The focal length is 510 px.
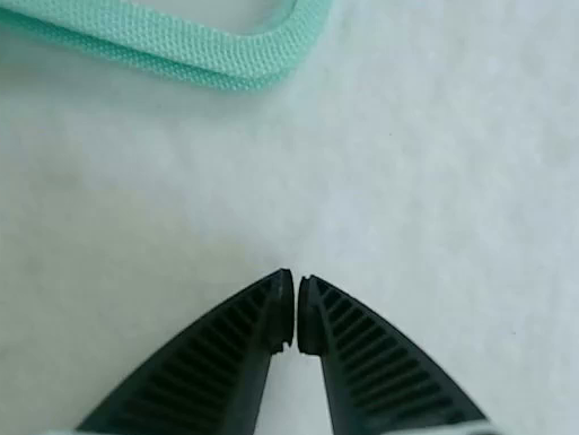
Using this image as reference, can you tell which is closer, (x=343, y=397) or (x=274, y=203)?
(x=343, y=397)

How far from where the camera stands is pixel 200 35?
0.524 feet

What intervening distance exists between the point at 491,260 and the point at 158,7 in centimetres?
14.6

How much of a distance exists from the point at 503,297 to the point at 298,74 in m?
0.11

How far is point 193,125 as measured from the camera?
0.554 feet

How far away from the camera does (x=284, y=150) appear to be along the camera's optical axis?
0.17m

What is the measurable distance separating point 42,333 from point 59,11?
0.308ft

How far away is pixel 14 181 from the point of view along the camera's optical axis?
0.16 m

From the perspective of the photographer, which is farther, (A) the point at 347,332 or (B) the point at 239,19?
(B) the point at 239,19

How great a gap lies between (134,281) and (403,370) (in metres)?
0.10

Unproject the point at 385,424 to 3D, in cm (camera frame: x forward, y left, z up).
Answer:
(8.5, -1.6, -3.5)

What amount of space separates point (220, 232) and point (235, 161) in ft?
0.08

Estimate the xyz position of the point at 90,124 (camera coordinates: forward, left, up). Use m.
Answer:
(0.164, 0.061, 0.029)

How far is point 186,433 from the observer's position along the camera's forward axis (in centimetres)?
8.5

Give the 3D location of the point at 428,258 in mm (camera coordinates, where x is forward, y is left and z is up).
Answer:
(182, -51, -15)

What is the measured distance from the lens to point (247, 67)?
16.3 cm

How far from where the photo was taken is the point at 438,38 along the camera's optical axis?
19.0cm

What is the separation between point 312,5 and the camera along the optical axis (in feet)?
0.56

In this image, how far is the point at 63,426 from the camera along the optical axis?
0.508 feet

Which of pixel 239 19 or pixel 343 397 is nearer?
pixel 343 397

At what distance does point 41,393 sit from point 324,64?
13.8 centimetres
